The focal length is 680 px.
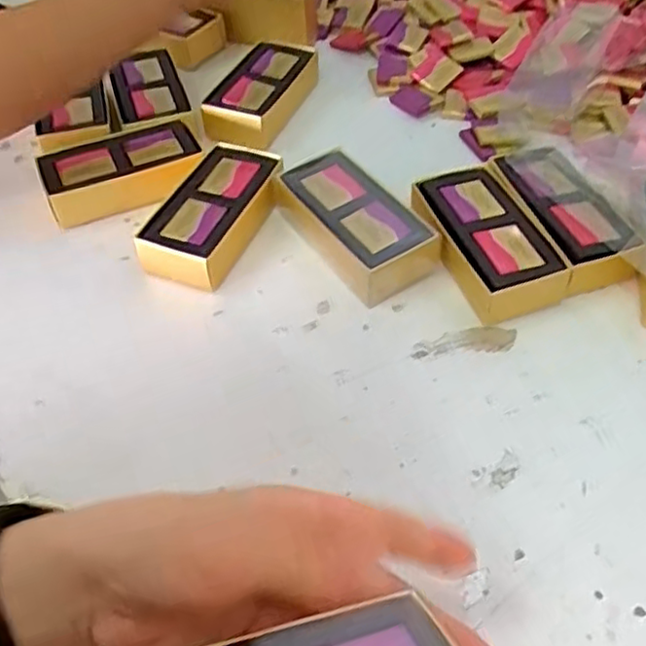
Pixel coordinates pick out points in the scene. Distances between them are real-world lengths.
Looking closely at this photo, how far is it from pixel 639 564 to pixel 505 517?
0.211 ft

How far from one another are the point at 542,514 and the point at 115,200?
35.0 centimetres

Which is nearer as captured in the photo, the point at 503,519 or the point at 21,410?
the point at 503,519

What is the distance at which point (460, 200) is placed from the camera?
17.82 inches

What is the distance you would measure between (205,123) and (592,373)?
0.339 metres

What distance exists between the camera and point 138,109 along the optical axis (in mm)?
560

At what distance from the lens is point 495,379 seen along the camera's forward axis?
0.397 metres

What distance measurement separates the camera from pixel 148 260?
44.5cm

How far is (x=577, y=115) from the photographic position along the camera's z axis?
551 mm

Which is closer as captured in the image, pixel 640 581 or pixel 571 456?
pixel 640 581

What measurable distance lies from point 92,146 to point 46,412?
0.215m

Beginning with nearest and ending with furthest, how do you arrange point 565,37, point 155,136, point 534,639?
point 534,639, point 155,136, point 565,37

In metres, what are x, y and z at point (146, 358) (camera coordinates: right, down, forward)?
(-0.106, 0.021, 0.409)

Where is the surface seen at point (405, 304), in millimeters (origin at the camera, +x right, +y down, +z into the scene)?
(53, -12, 435)

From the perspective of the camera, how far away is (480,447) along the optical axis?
36.7cm

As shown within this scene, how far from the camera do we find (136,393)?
39.8 centimetres

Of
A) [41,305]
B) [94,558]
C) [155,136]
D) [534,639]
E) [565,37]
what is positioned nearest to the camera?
[94,558]

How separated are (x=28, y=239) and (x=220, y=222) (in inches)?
5.84

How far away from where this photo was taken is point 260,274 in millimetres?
456

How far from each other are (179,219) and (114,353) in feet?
0.325

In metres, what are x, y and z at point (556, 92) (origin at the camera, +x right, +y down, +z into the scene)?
(0.200, -0.197, 0.582)

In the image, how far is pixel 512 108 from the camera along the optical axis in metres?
0.559

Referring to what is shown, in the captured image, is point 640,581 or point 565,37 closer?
point 640,581
